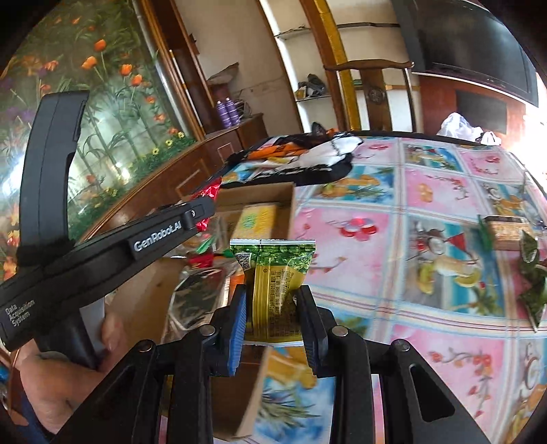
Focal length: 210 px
Q1. What is the depth value of pixel (187, 71)?
A1. Approx. 112.2 centimetres

Q2. Say which is nearer to the lens: pixel (364, 213) or pixel (266, 378).
A2. Pixel (266, 378)

Q3. Distance of pixel (374, 210) from the lens?
A3. Approx. 25.1 centimetres

